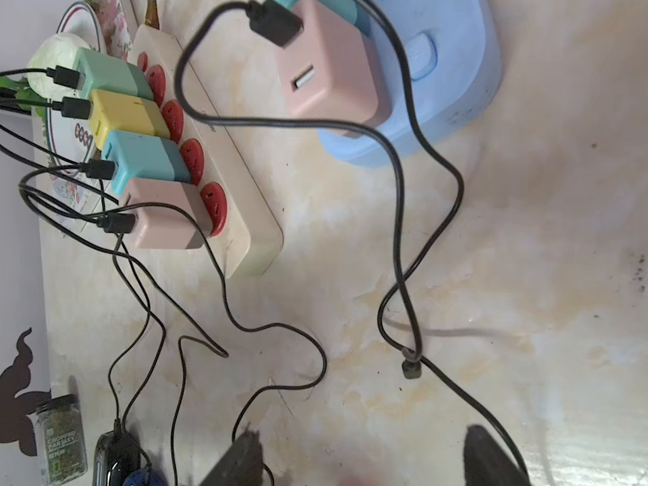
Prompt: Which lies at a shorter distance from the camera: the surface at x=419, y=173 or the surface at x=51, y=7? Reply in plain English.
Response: Of the surface at x=419, y=173 and the surface at x=51, y=7, the one in front from the camera's view is the surface at x=419, y=173.

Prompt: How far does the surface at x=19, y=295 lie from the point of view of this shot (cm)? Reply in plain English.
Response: The image puts the surface at x=19, y=295 at a depth of 70.8 centimetres.

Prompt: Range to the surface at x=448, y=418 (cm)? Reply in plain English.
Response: Relative to the camera, the surface at x=448, y=418 sits at a depth of 18.3 centimetres.

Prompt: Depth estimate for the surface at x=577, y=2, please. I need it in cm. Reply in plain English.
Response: In this image, the depth of the surface at x=577, y=2 is roughly 14.3 centimetres.

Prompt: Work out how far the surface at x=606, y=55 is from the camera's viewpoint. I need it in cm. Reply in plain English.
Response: The image puts the surface at x=606, y=55 at a depth of 13.6 centimetres.

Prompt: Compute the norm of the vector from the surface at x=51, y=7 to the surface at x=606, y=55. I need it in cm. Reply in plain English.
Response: distance from the surface at x=51, y=7 to the surface at x=606, y=55 is roughly 73.5 centimetres

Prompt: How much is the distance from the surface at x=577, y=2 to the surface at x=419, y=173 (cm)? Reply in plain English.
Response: In the real scene, the surface at x=577, y=2 and the surface at x=419, y=173 are separated by 9.6 centimetres, point to point.

